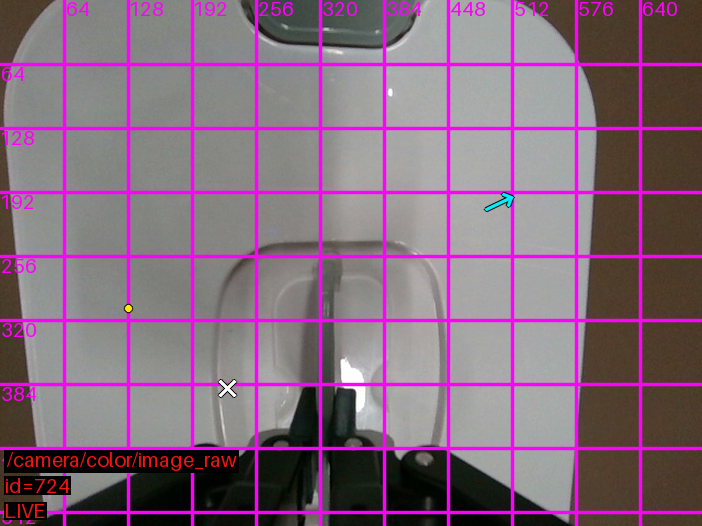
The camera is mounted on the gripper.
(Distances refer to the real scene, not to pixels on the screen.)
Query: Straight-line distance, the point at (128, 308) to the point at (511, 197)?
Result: About 17 cm apart.
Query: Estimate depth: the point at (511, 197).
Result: The depth is 19 cm.
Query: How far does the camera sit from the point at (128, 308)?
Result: Looks like 18 cm.
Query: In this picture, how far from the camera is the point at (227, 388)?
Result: 19 cm, roughly.
